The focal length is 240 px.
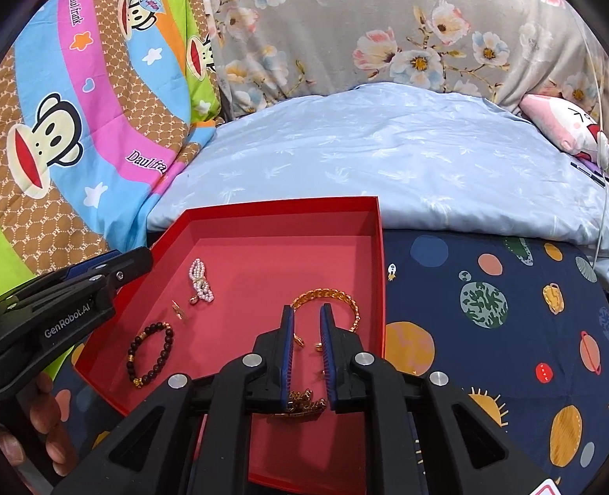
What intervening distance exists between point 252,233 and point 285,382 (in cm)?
23.2

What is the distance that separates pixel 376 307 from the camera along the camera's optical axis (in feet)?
0.596

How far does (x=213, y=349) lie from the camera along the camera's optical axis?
182mm

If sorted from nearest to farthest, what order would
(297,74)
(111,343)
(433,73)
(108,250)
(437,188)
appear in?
(111,343)
(437,188)
(108,250)
(433,73)
(297,74)

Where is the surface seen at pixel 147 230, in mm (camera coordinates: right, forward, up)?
(-261, 344, 29)

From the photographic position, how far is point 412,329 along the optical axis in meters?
0.167

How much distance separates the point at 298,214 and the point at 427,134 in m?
0.369

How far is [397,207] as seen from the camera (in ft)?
0.793

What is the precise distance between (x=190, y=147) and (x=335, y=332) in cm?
58.5

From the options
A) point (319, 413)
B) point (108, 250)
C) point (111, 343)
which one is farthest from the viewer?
point (108, 250)

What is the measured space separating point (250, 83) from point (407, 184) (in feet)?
3.077

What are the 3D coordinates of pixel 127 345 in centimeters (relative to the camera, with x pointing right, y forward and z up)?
(-18.3, 18.6, -9.9)

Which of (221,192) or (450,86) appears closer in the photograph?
(221,192)

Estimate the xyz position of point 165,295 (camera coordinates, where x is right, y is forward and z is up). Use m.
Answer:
(-0.158, 0.240, -0.054)

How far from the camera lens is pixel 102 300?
0.073m

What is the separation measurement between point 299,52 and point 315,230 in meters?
0.873

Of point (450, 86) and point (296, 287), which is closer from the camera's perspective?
point (296, 287)

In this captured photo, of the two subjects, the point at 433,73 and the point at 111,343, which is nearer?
the point at 111,343

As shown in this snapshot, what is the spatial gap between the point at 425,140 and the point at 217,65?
31.84 inches

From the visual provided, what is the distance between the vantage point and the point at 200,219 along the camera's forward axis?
29.2 centimetres

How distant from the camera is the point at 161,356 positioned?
0.587 ft

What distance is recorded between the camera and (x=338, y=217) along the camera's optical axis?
25.2cm

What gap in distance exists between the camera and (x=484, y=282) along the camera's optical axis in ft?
0.596
